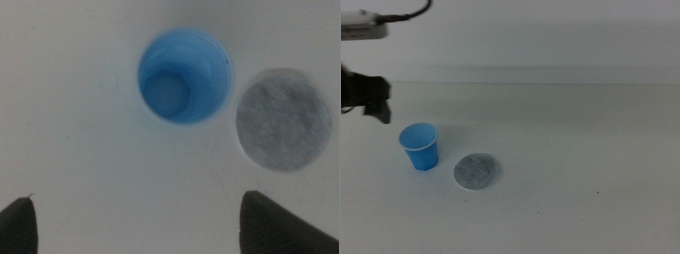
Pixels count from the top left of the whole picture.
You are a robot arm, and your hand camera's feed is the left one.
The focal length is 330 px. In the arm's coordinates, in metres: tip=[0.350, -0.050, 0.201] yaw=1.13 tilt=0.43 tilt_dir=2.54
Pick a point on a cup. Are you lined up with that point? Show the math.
Cup: pixel (184, 76)
Spot straight below the gripper: (121, 173)
Gap right in the image ≈ 0.061 m
Gap up in the image ≈ 0.085 m
Image right, in the arm's axes = (cos(yaw), sin(yaw)) = (cos(1.13), sin(1.13)) = (0.427, 0.904)
Image up, in the arm's axes = (-sin(yaw), cos(yaw)) = (-0.904, 0.427)
Move = gap right * image right + gap up * image up = 0.061 * (0.427, 0.904) + 0.085 * (-0.904, 0.427) = (-0.051, 0.091) m
Goal = tip + move = (0.350, -0.050) + (-0.051, 0.091) = (0.299, 0.041) m
Length of the move = sqrt((-0.051)^2 + 0.091^2) = 0.104 m
Lined up (within 0.02 m)? 0.104 >= 0.02, so no
